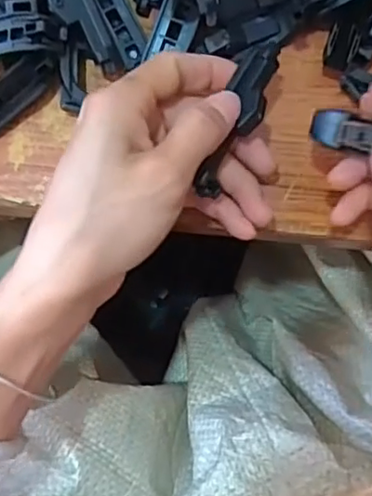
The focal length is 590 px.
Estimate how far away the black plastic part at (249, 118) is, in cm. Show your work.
Edges: (265, 43), (211, 198)
True span ≈ 7.2 cm
Span in pixels = √((265 - 211)² + (198 - 43)²) = 164 px
Distance = focal length · true span / span in pixels = 590 · 7.2 / 164 = 25.9 cm
